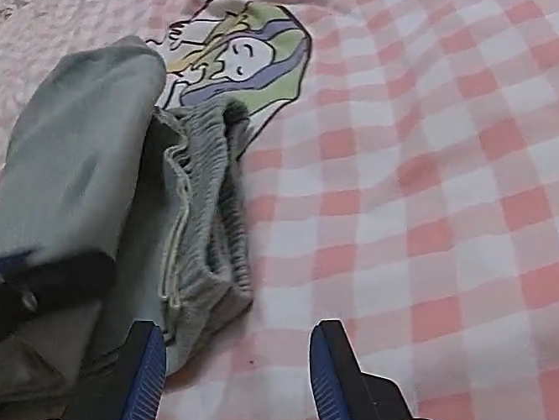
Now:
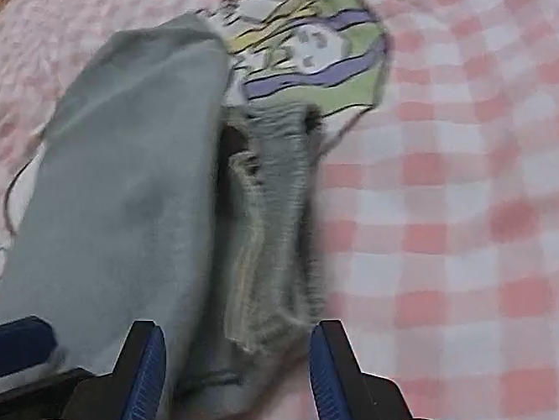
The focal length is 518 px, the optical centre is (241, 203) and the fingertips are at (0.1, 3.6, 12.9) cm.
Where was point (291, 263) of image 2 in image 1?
[215, 231]
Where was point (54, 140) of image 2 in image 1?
[13, 157]
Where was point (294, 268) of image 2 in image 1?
[219, 237]
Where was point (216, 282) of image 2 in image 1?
[152, 260]
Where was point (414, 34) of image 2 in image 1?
[333, 33]
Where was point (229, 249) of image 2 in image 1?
[163, 229]
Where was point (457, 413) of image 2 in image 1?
[371, 346]
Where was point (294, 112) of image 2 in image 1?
[218, 106]
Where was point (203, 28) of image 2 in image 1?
[137, 45]
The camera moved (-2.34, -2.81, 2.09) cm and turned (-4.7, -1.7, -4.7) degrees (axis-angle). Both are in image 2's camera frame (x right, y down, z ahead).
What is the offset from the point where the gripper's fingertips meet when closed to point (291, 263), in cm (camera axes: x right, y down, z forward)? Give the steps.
Match in image 1: (215, 231)
Lens distortion: small
Without the rotation = (215, 231) rotated by (4.7, 1.7, 4.7) degrees = (230, 187)
Disparity in y = 187 - 263 = -76 px
Pixels from centre = 187 - 203 = -16 px
Depth = (focal length * move down - pixels from centre * move ahead) / disparity = (518 * (-2.81) - (-16) * 2.09) / (-76) = (-1455.58 - (-33.44)) / (-76) = -1422.14 / (-76) = 18.7 cm
Right of the camera = (x - centre x) * depth / focal length = (291 - 241) * 18.7 / 518 = 1.8 cm
Down from the camera = (y - centre y) * depth / focal length = (263 - 203) * 18.7 / 518 = 2.2 cm
Offset = (right, down, depth) - fingertips = (1.8, 2.2, 18.7) - (0.1, 3.6, 12.9) = (1.7, -1.4, 5.8) cm
Between the fingers? no
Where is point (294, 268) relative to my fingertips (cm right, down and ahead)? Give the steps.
Match in image 1: (219, 237)
Lens distortion: small
Without the rotation = (219, 237) rotated by (4.7, 1.7, 4.7) degrees = (233, 193)
Disparity in y = 193 - 268 = -75 px
Pixels from centre = 193 - 203 = -10 px
Depth = (focal length * move down - pixels from centre * move ahead) / disparity = (518 * (-2.81) - (-10) * 2.09) / (-75) = (-1455.58 - (-20.9)) / (-75) = -1434.68 / (-75) = 19.1 cm
Right of the camera = (x - centre x) * depth / focal length = (294 - 241) * 19.1 / 518 = 2.0 cm
Down from the camera = (y - centre y) * depth / focal length = (268 - 203) * 19.1 / 518 = 2.4 cm
Offset = (right, down, depth) - fingertips = (2.0, 2.4, 19.1) - (0.1, 3.6, 12.9) = (1.9, -1.2, 6.2) cm
Between the fingers? no
